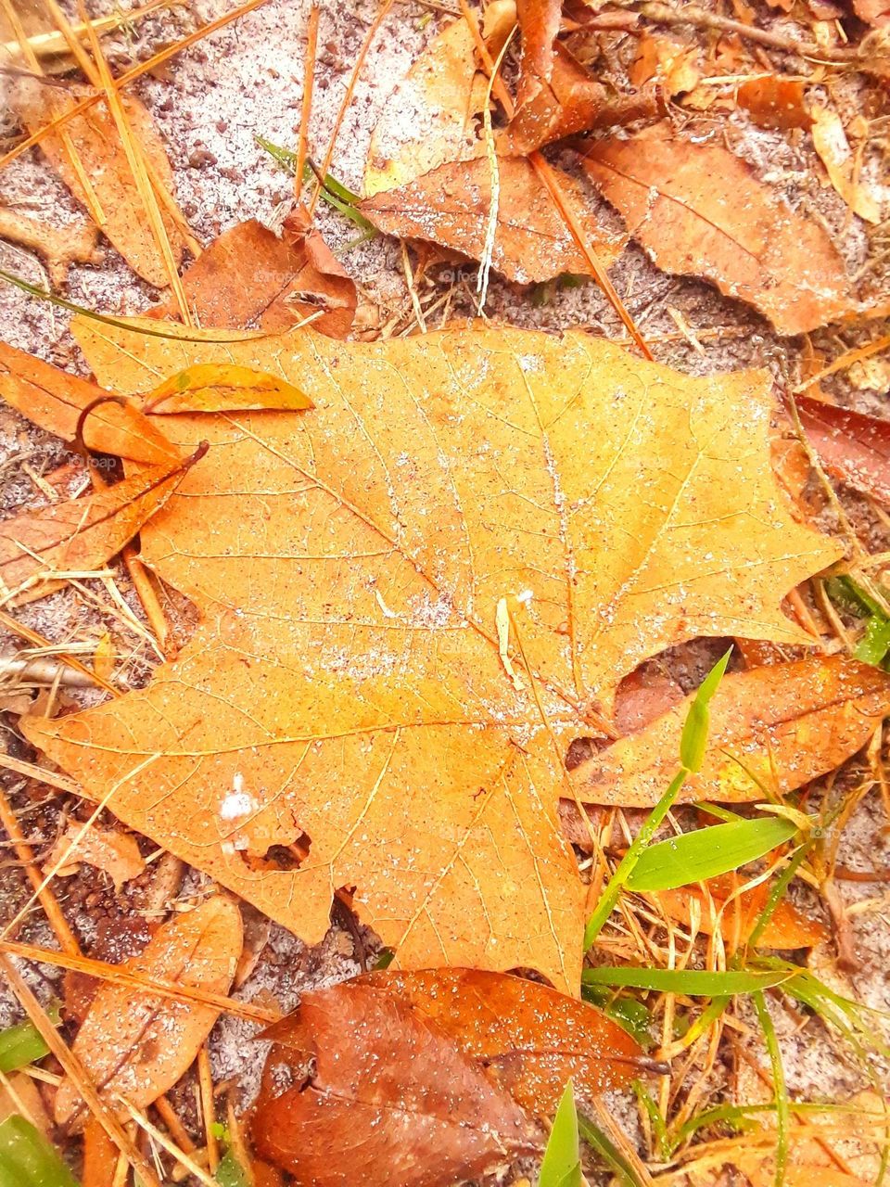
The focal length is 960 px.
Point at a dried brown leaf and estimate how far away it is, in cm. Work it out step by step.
Location: (721, 225)
Endpoints: (593, 145), (847, 312)
Span in the image = sqrt((847 - 593)**2 + (312 - 145)**2) = 304 px
Physical span ~ 7.2 cm
Depth = focal length * physical span / span in the image = 960 * 7.2 / 304 = 22.7 cm
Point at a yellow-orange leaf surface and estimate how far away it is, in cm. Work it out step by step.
Location: (413, 616)
Endpoints: (170, 848), (757, 373)
Span in the image = sqrt((757 - 170)**2 + (848 - 373)**2) = 755 px
Physical span ~ 15.5 cm
Depth = focal length * physical span / span in the image = 960 * 15.5 / 755 = 19.7 cm
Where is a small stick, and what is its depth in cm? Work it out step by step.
Location: (208, 1107)
Endpoints: (203, 1045), (214, 1173)
Span in the image = sqrt((214 - 203)**2 + (1173 - 1045)**2) = 128 px
Physical span ~ 2.7 cm
Depth = focal length * physical span / span in the image = 960 * 2.7 / 128 = 20.2 cm
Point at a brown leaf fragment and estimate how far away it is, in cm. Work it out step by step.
Location: (521, 1033)
Endpoints: (368, 976), (631, 1079)
Span in the image = sqrt((631 - 368)**2 + (1079 - 976)**2) = 282 px
Physical span ~ 5.8 cm
Depth = focal length * physical span / span in the image = 960 * 5.8 / 282 = 19.7 cm
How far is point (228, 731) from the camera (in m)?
0.19
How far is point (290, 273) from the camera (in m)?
0.23
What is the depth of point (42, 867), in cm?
20.2
